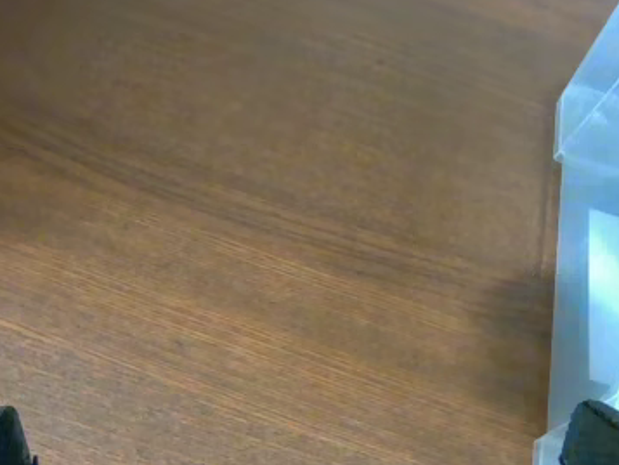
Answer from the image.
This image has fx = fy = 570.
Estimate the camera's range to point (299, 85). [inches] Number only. 16.5
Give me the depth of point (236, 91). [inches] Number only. 16.1
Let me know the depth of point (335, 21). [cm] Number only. 45.7
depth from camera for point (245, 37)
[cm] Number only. 43.6
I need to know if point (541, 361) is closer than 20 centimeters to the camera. no
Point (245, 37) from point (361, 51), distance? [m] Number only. 0.092
